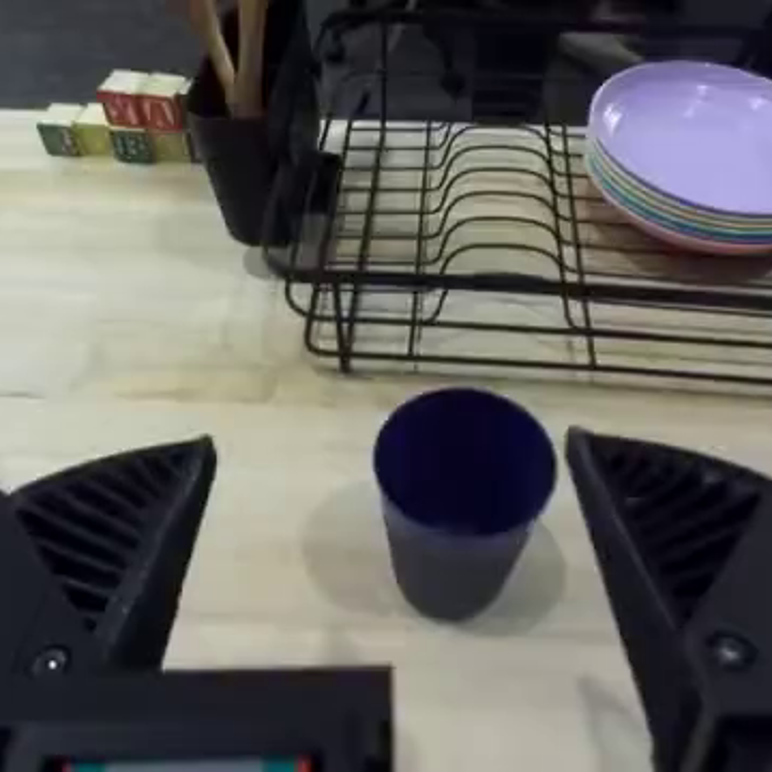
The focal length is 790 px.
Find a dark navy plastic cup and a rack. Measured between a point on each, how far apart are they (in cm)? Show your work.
Dark navy plastic cup: at (464, 447), depth ≈ 37.3 cm
Rack: at (449, 224), depth ≈ 58.2 cm
Difference in the image plane ≈ 14.7 cm
Depth difference = 58.2 − 37.3 = 20.9 cm
Total distance = √(difference in the image plane² + depth difference²) = √(14.7² + 20.9²) = 25.6 cm
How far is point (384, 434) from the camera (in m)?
0.334
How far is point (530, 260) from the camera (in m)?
0.557
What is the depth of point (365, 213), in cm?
59.0
